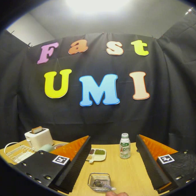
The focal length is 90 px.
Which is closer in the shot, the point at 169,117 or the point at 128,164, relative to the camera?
the point at 128,164

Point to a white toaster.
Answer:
(38, 138)

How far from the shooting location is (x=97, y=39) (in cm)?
84.4

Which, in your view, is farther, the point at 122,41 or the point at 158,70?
the point at 122,41

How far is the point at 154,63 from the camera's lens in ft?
2.52

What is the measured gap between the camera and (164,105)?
2.309 feet

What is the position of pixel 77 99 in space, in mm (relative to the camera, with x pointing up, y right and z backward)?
(-14, -183, -804)

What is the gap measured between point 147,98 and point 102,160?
685 mm

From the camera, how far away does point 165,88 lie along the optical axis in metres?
0.71

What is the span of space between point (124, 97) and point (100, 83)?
0.25 m

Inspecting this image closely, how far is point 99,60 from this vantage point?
2.692ft

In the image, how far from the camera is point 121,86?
2.598ft

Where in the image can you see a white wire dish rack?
[20, 153]

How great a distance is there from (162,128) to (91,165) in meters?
0.73

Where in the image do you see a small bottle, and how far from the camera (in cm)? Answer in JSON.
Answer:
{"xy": [125, 146], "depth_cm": 41.7}

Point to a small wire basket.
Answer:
[93,178]

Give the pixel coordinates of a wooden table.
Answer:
(127, 171)

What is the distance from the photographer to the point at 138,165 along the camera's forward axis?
335 millimetres

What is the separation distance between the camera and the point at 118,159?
0.43 metres

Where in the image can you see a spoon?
(108, 187)

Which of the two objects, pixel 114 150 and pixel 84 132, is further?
pixel 84 132

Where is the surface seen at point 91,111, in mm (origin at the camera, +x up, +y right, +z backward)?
(-133, -56, -791)

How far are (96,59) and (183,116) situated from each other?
0.98 metres
